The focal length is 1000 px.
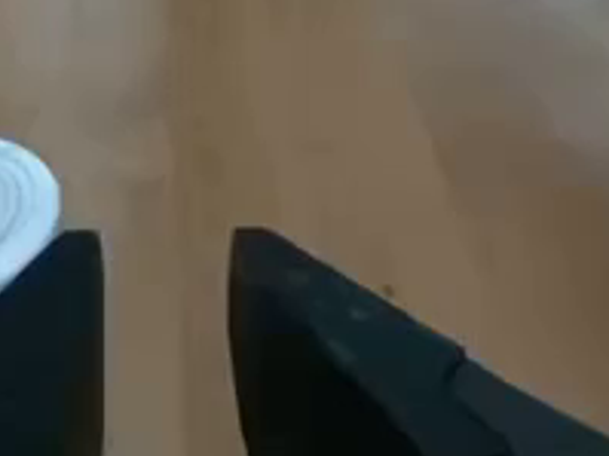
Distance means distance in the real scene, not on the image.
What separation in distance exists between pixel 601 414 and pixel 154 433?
11.3 cm

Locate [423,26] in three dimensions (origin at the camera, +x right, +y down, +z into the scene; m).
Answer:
(0.048, -0.084, 0.428)

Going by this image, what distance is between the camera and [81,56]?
0.406 meters

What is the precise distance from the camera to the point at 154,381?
0.915 feet

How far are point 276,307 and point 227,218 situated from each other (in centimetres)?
24.3

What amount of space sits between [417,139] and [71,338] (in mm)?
299

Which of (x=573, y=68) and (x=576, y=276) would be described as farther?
(x=573, y=68)

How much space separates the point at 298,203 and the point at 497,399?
0.264 m

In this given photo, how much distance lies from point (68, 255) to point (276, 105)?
0.290m

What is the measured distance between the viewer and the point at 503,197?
345mm

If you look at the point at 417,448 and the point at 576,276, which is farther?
the point at 576,276

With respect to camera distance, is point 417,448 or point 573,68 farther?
point 573,68

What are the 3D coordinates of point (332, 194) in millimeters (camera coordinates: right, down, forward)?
(7, -12, 343)

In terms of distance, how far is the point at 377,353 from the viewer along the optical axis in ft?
0.263

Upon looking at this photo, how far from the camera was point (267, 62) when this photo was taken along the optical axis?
1.326ft

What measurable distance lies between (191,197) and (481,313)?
0.099m

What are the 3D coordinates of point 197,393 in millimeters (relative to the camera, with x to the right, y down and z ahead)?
(-30, 45, 277)

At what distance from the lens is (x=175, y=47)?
41.1cm

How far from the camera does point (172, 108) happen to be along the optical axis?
0.378 metres

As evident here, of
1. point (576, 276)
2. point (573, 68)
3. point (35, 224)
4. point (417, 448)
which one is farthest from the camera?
point (573, 68)

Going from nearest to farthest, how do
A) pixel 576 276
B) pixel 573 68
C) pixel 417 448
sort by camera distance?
pixel 417 448
pixel 576 276
pixel 573 68

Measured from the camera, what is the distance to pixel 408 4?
1.451 ft

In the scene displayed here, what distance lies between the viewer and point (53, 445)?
0.062m
